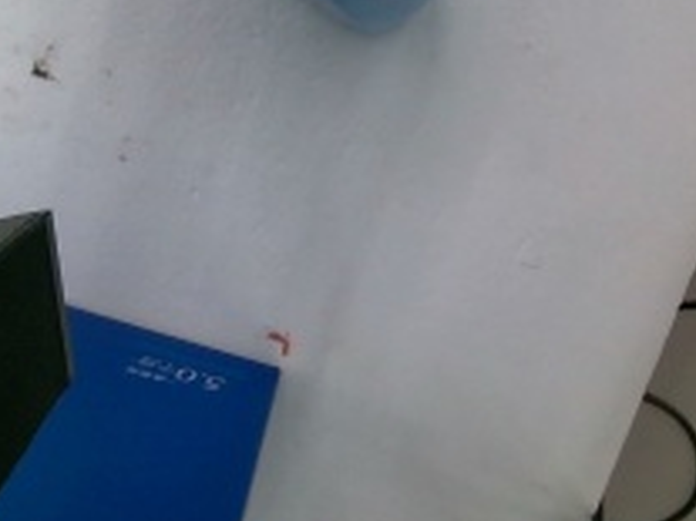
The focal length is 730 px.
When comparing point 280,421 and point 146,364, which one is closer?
point 146,364

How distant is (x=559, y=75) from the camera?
26.3 cm

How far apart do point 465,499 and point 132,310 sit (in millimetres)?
158

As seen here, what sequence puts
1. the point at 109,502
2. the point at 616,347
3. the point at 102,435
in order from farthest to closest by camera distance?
the point at 616,347, the point at 102,435, the point at 109,502

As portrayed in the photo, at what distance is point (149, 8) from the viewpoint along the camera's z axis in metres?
0.26

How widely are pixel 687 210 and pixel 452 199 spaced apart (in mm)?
90

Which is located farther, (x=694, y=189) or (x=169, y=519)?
(x=694, y=189)

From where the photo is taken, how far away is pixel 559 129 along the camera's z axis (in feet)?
0.88

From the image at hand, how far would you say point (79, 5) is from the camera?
10.20 inches

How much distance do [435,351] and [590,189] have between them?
8.7cm

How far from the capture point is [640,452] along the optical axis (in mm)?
1047

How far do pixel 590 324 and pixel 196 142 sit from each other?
16.8 cm

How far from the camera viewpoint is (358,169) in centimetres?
27.4

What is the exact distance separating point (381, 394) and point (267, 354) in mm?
49

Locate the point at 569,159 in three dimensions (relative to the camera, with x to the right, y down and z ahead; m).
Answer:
(0.083, -0.038, 0.272)

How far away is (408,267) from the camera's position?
284 mm

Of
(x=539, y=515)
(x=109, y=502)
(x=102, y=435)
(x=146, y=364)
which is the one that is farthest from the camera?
(x=539, y=515)

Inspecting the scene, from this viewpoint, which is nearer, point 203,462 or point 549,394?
point 203,462

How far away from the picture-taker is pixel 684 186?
0.27 metres

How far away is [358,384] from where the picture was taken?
29.8cm

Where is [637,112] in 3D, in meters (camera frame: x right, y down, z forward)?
(0.107, -0.055, 0.267)

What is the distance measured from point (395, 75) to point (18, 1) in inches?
5.49

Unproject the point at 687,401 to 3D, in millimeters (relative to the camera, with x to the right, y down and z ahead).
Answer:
(472, 196, 1022)
